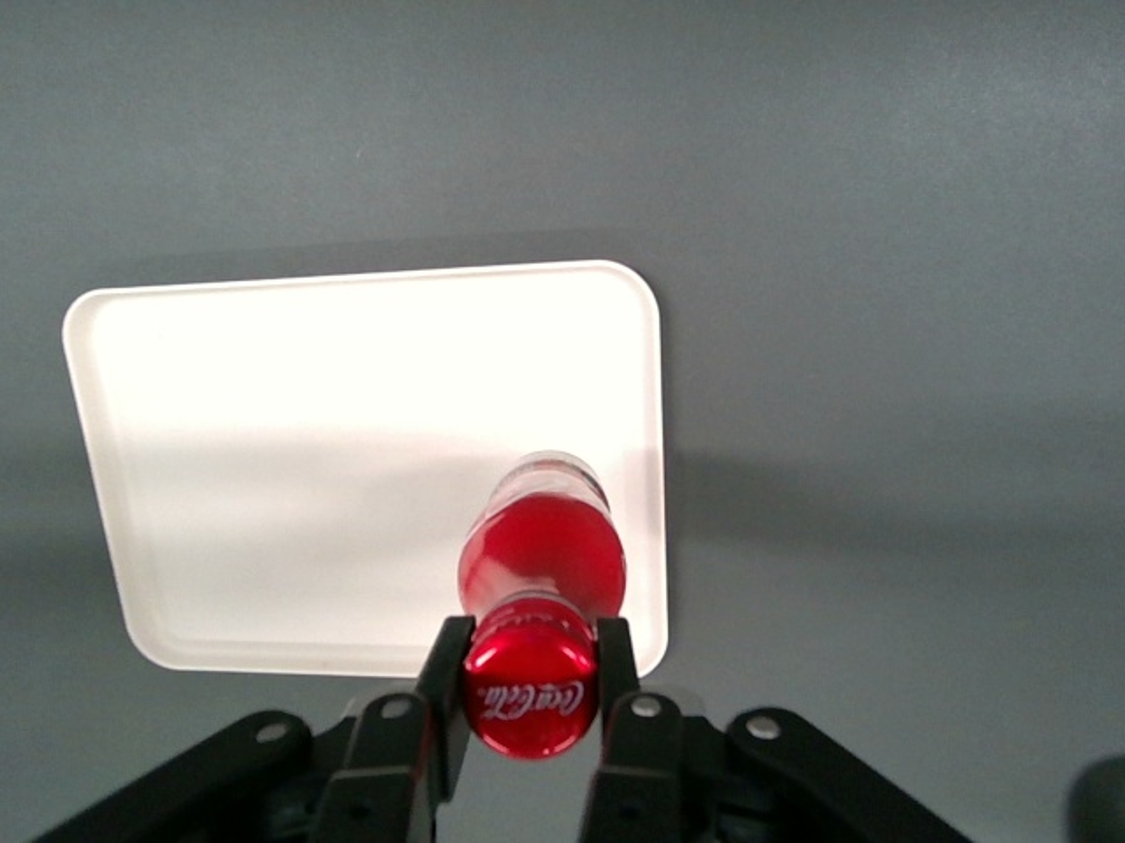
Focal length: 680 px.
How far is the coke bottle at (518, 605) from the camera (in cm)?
18.7
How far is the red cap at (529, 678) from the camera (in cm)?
13.3
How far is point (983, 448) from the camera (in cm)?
38.6
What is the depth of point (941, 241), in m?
0.36
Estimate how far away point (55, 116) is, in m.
0.40
